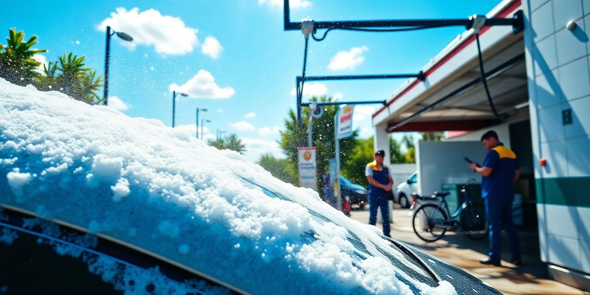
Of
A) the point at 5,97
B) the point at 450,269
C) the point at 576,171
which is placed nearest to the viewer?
the point at 5,97

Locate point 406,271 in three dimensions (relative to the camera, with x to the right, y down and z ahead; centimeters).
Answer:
(36, 40, 115)

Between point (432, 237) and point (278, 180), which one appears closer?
point (278, 180)

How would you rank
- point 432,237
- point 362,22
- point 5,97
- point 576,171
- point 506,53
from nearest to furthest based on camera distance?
point 5,97 → point 576,171 → point 362,22 → point 506,53 → point 432,237

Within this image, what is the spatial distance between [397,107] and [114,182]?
846 centimetres

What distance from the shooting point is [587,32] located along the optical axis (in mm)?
3658

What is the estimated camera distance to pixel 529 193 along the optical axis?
10.0 m

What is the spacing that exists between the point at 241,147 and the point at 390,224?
709cm

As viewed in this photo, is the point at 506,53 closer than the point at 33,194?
No

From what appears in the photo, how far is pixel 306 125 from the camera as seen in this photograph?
1281 cm

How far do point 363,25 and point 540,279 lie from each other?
391 centimetres

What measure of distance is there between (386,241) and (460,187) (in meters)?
7.28

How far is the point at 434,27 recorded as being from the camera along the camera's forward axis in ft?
15.4

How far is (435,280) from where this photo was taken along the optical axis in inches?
47.5

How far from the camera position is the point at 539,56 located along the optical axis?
4.32 meters

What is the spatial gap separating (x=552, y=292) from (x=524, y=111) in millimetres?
6596

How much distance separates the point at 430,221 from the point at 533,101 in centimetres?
376

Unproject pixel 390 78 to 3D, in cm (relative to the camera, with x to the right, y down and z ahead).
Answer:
(185, -134, 682)

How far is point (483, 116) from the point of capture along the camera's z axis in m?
10.7

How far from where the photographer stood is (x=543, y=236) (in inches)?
172

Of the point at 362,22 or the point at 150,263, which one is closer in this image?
the point at 150,263

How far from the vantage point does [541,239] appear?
439 centimetres

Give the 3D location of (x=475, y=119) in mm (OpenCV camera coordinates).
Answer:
(5660, -878, 11133)
